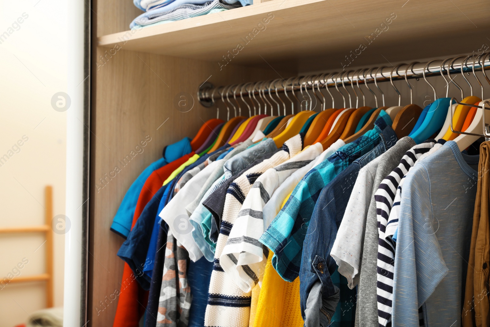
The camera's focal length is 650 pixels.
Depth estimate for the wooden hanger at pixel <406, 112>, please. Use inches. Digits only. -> 39.8
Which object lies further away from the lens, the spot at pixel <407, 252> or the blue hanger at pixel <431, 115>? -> blue hanger at pixel <431, 115>
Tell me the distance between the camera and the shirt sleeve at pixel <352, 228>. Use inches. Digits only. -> 33.4
